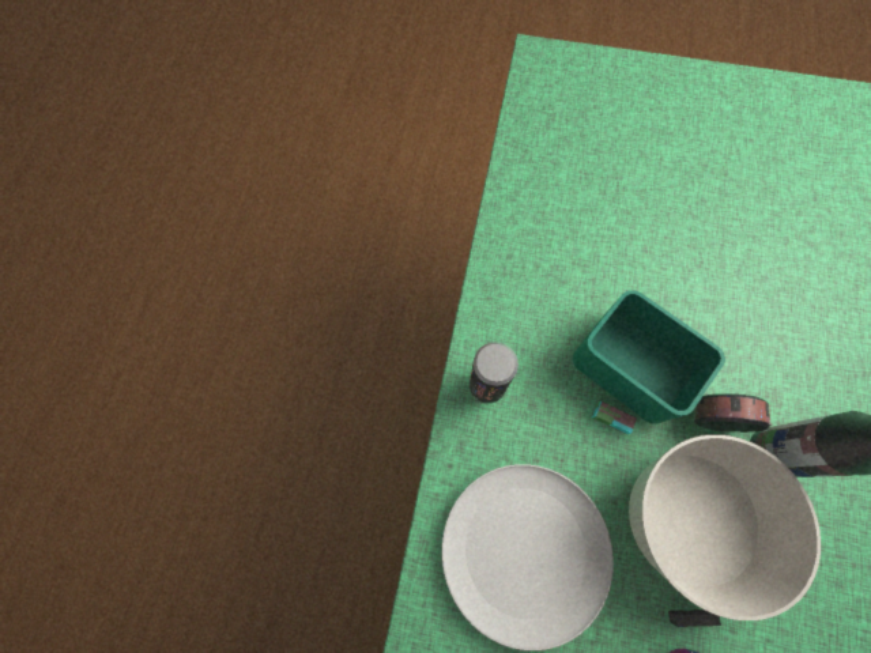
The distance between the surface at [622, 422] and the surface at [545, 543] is 19.0 cm.
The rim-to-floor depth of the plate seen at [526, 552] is 1.4 cm.
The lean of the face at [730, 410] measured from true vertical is 61°.
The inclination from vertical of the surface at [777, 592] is 9°.
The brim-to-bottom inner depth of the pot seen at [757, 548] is 8.5 cm.
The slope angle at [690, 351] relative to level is 90°.
